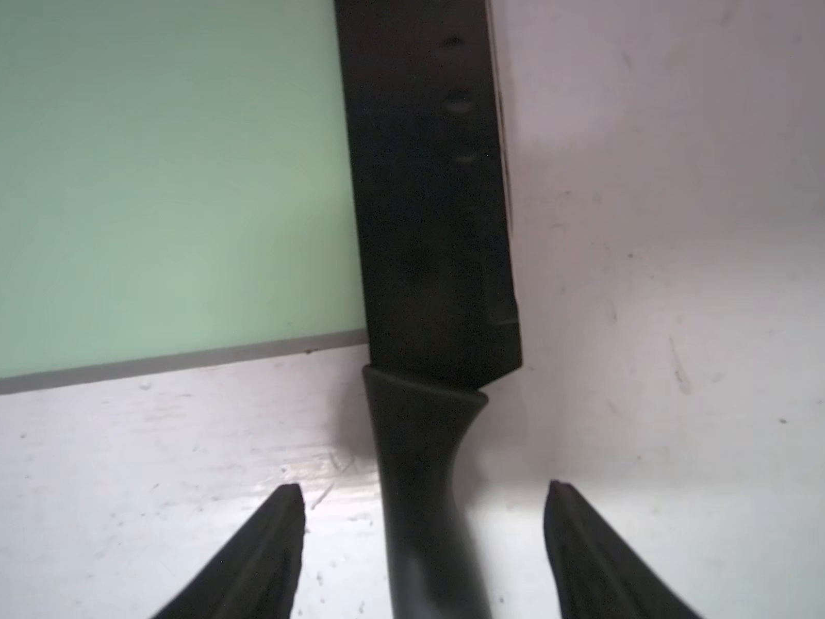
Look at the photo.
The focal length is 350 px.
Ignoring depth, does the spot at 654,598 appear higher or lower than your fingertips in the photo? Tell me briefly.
In the photo, the spot at 654,598 appears lower than the fingertips.
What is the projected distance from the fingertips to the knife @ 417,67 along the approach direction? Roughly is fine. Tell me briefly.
For the fingertips to be even with the knife @ 417,67, the arm must advance 5 centimeters.
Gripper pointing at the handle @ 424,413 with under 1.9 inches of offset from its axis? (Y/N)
Y
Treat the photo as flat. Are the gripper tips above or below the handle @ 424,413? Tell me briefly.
The gripper tips appear below the handle @ 424,413 in the photo.
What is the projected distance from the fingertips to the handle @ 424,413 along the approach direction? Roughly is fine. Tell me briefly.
The remaining forward travel before the fingers are even with the handle @ 424,413 is 1 centimeter.
